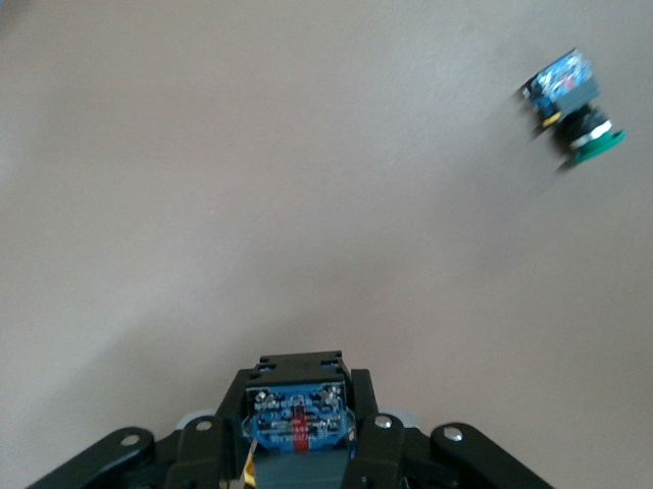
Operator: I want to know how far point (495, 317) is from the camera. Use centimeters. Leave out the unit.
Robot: 34.4
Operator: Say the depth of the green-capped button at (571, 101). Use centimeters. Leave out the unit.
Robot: 29.1
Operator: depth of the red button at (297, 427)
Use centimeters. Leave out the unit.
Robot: 12.3
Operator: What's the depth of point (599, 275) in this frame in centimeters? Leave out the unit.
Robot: 33.2
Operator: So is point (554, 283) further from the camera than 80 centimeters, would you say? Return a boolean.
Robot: False
